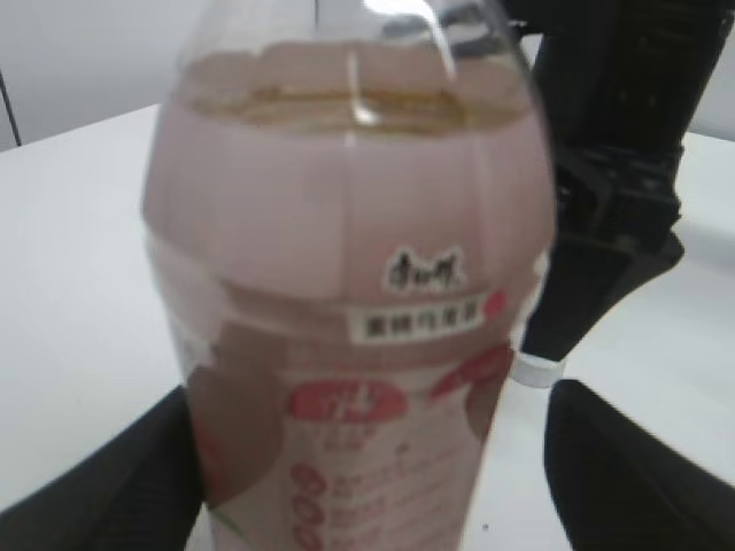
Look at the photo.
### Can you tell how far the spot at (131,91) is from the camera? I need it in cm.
48.9

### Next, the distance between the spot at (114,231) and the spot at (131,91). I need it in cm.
27.7

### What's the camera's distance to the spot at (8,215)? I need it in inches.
10.1

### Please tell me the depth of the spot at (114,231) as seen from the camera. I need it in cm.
26.2

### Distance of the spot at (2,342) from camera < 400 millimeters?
yes

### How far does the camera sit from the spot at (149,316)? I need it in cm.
21.9

